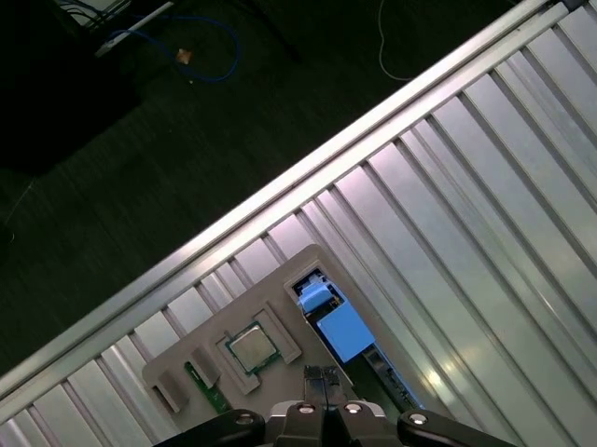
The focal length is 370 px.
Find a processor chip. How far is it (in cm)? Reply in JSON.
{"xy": [252, 346], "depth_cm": 32.9}
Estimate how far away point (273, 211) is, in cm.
35.7
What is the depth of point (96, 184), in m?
1.18
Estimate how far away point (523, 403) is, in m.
0.34
